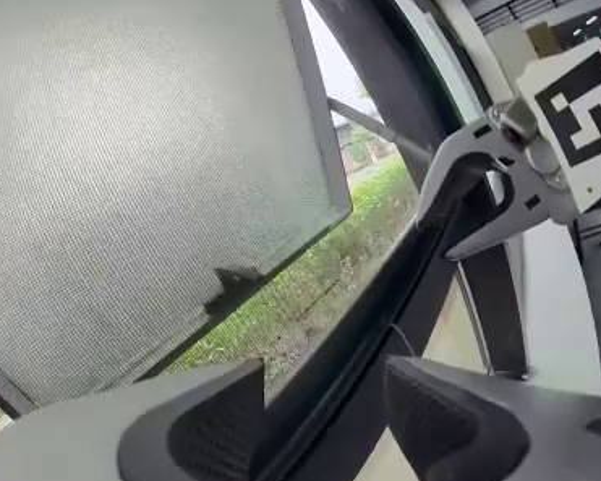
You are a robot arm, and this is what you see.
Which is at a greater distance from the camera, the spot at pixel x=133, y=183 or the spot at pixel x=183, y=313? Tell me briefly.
The spot at pixel x=183, y=313 is the more distant one.
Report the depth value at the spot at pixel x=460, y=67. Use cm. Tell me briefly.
About 140.7 cm from the camera.
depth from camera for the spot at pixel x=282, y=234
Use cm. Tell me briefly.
The camera is 55.3 cm from the spot at pixel x=282, y=234.
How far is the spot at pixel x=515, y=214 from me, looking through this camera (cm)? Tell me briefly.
It's roughly 14.5 cm from the lens.
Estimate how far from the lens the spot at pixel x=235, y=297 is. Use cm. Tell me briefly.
Looks like 43.7 cm.
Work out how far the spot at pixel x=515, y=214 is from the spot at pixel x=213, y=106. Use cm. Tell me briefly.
About 47.3 cm apart.
